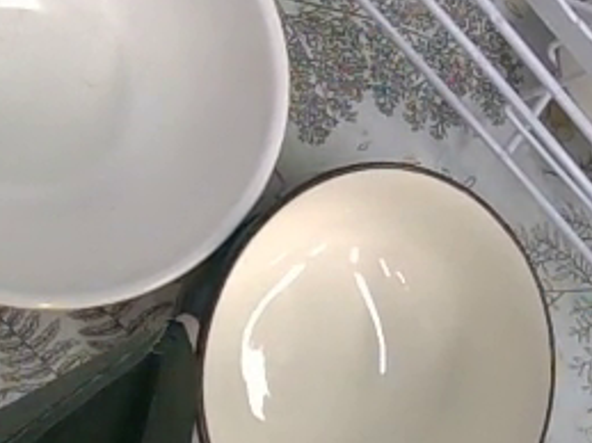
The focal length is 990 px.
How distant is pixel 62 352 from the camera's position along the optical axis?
0.294 metres

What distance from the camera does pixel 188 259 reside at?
0.250 metres

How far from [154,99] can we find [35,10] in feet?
0.128

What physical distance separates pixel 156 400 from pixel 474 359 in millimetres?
190

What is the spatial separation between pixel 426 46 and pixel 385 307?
99mm

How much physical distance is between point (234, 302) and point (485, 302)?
77 millimetres

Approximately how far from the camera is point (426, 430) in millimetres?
314

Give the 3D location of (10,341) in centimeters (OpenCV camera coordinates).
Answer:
(-7.7, 3.3, 28.9)

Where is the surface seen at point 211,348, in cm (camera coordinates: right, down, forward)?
(-2.3, 3.7, 29.4)

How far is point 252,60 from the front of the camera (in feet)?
0.887

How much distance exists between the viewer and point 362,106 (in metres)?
0.343

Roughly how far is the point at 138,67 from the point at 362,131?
0.283 feet

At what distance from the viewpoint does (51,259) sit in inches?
10.03

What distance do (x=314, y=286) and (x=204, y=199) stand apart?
0.067 m

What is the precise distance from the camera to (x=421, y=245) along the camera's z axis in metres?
0.303

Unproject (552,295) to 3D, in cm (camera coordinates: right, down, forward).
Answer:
(10.0, 2.9, 37.1)

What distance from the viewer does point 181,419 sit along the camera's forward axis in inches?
5.76

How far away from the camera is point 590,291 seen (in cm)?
38.0
